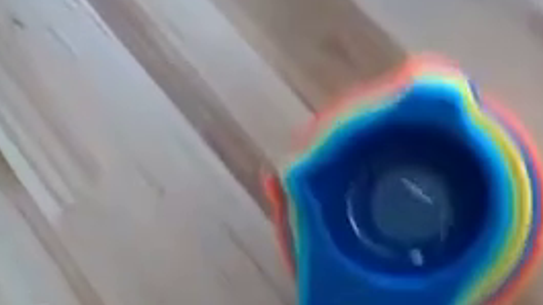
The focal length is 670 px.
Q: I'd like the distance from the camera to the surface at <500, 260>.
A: Approximately 21.0cm.
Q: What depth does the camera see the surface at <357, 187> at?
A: Roughly 22.8cm.
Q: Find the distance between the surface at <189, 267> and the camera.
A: 30.3cm or so.
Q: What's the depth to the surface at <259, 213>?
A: About 29.9cm.
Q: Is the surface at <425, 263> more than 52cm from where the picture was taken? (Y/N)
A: N
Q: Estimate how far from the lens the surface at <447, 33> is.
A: Looks like 29.4cm.
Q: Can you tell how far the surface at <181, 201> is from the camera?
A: Approximately 30.9cm.
